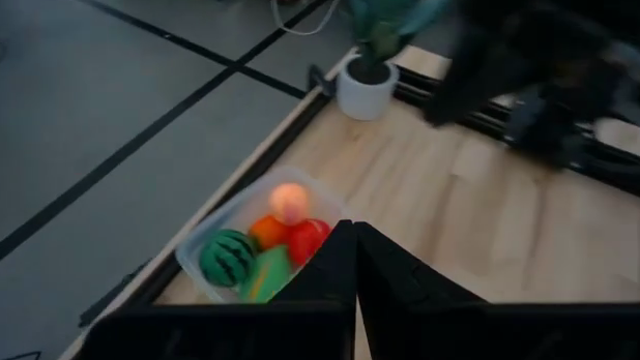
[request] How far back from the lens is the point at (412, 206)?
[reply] 49.9 centimetres.
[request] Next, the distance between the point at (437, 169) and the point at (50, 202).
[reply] 163.1 centimetres.
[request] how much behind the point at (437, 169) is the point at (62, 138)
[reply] 113.2 centimetres.
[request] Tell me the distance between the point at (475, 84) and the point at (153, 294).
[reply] 40.2 centimetres.
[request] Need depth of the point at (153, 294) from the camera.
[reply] 39.6 centimetres.
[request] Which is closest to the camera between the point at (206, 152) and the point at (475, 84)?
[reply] The point at (475, 84).
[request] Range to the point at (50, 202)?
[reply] 144.5 centimetres.
